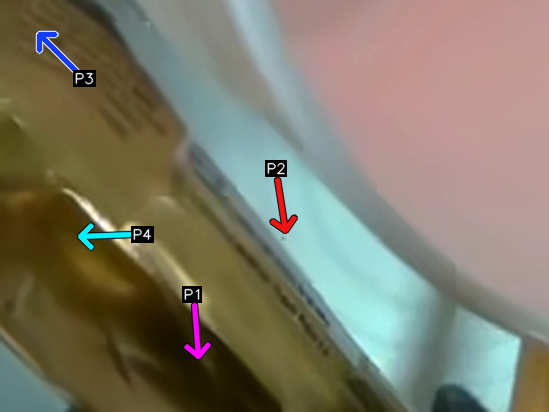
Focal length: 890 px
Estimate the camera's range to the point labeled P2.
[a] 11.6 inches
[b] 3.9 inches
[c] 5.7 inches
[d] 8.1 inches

[c]

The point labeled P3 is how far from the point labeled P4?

0.7 inches

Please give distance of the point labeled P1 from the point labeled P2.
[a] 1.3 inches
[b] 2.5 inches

[b]

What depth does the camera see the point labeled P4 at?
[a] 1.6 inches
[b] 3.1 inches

[b]

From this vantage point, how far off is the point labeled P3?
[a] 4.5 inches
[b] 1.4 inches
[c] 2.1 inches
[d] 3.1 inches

[d]

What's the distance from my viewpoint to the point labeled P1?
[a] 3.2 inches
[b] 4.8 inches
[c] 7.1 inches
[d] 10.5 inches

[a]

